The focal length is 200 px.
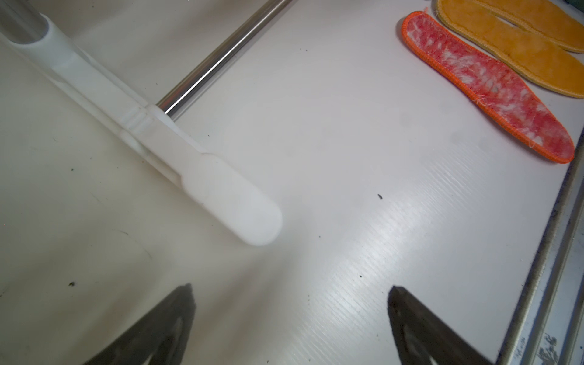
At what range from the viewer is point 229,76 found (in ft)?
0.669

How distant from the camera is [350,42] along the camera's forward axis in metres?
0.236

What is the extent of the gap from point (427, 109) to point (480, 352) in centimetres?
21.7

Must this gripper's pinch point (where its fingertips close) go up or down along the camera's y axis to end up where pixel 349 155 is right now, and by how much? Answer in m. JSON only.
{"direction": "up", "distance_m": 0.074}

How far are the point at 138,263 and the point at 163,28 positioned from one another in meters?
0.212

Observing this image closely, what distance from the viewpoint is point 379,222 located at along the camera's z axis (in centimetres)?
18.7

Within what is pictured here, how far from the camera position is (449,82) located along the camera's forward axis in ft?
0.794

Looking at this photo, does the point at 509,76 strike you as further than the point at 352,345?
Yes

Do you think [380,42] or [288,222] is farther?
[380,42]

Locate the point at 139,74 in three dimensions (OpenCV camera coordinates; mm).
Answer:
(-143, -94, 191)

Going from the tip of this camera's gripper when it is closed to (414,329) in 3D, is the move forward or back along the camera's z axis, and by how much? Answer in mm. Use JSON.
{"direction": "back", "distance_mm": 19}

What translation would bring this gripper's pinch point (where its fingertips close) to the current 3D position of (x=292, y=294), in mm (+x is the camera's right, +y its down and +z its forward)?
(1, 34, 67)

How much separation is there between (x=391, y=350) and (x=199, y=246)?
0.561 ft

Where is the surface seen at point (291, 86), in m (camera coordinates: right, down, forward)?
(0.000, -0.092, 0.211)

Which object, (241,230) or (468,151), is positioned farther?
(468,151)

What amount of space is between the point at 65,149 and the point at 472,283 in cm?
36.7

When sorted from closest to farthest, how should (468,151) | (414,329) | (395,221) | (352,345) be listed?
(414,329) < (352,345) < (395,221) < (468,151)

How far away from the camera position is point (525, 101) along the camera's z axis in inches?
9.45

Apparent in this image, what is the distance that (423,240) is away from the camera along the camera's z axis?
0.618 feet

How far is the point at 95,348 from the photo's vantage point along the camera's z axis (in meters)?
0.137

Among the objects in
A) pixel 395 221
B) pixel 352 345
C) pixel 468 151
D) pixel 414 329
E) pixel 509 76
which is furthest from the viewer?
pixel 509 76

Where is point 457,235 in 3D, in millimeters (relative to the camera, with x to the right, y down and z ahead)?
(159, 48, 194)

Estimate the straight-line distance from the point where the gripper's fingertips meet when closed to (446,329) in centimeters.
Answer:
5.9

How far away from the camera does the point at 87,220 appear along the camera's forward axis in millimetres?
155

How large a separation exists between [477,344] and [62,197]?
13.96 inches

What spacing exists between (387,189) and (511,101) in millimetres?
197

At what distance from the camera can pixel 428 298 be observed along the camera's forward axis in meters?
0.176
